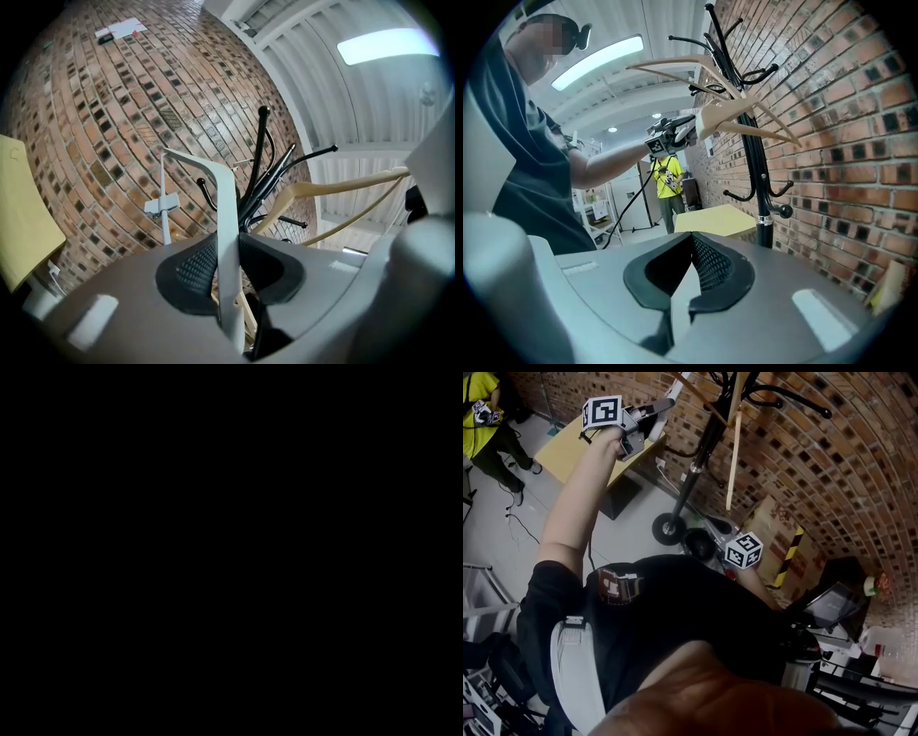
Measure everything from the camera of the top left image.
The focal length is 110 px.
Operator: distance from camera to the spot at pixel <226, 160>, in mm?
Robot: Roughly 544 millimeters
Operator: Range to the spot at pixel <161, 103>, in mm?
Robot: Roughly 366 millimeters
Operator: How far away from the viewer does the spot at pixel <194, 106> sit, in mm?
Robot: Roughly 437 millimeters
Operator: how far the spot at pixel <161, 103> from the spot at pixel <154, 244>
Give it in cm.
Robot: Roughly 62.1 centimeters
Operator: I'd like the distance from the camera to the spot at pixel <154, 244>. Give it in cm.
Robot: Roughly 38.7 centimeters
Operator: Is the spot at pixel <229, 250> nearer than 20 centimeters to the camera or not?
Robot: Yep
